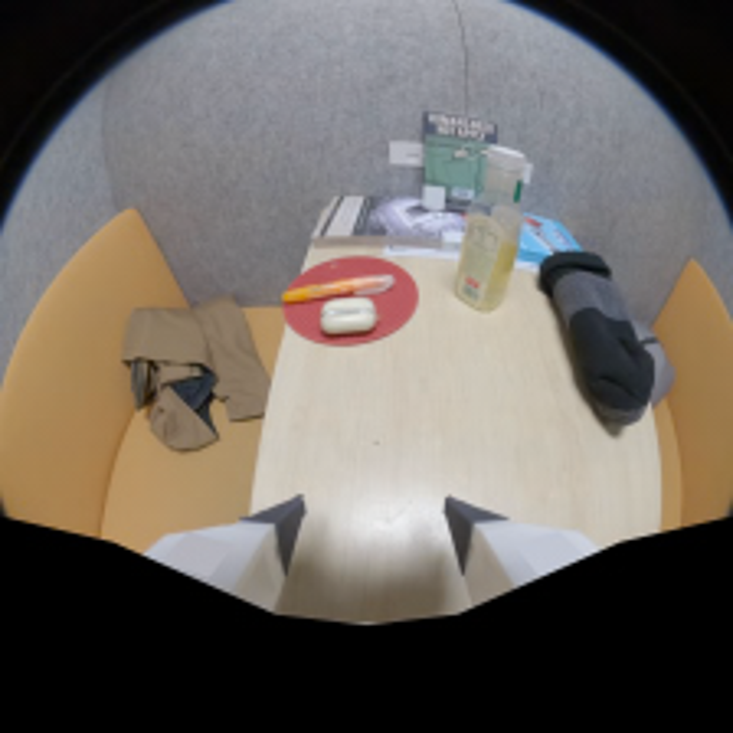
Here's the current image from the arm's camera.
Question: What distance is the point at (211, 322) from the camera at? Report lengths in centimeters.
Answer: 66.3 centimeters

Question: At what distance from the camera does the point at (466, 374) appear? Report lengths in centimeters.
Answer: 27.9 centimeters

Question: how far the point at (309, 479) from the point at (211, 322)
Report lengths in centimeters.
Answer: 60.5 centimeters

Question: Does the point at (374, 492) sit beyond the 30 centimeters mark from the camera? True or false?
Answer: false

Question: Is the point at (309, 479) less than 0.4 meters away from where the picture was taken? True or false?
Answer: true

